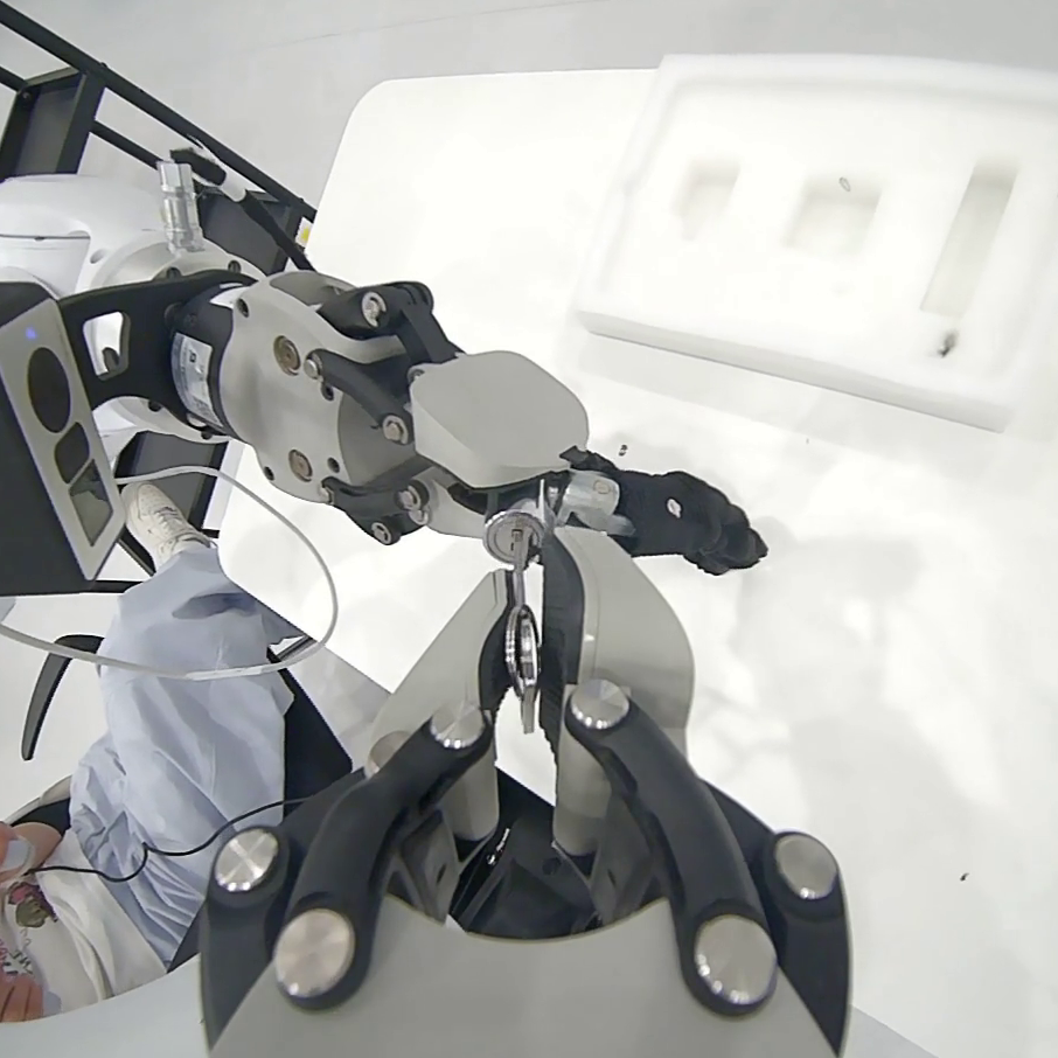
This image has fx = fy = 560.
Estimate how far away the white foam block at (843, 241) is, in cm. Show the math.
Actual size ≈ 22.0 cm
Edge pixels: (810, 382), (888, 58)
Apparent size = √((888 − 810)² + (382 − 58)²) = 333 px
Depth = focal length × actual size ÷ apparent size = 560 × 22.0 ÷ 333 = 37.0 cm
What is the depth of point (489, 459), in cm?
14.6
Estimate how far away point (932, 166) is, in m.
0.332
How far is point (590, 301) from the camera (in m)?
0.431
